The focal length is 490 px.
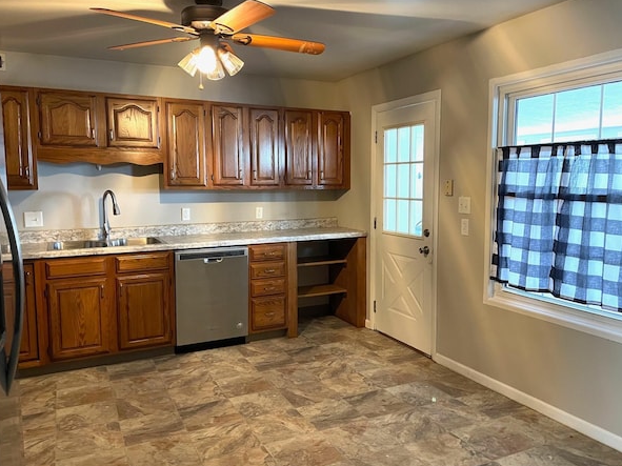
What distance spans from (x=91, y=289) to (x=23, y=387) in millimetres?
790

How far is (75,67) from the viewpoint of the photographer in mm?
4087

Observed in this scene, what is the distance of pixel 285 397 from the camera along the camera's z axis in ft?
11.0

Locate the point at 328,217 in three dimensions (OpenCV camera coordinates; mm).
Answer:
(195, -172, 5376)

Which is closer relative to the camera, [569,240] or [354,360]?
[569,240]

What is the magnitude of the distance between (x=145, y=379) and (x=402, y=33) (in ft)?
10.2

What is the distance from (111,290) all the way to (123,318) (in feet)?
0.80

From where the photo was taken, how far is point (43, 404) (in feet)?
10.6

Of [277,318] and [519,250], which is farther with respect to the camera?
[277,318]

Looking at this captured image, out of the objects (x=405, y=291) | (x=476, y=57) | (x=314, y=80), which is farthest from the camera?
(x=314, y=80)

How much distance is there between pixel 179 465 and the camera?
8.38 ft

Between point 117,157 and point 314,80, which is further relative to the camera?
point 314,80

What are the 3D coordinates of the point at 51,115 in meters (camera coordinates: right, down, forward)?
(-1.99, -0.90, 3.79)

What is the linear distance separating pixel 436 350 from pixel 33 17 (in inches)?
145

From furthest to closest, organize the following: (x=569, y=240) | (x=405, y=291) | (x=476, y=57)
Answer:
(x=405, y=291) → (x=476, y=57) → (x=569, y=240)

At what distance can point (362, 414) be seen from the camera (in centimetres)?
308

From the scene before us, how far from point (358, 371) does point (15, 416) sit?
2.51m

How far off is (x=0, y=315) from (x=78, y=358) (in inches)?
102

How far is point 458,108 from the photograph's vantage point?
11.9 feet

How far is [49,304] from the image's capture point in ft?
12.0

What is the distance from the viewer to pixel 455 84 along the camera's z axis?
3.64 metres

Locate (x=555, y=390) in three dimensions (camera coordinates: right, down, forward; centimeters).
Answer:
(148, 96, 299)

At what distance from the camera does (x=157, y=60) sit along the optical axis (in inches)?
165
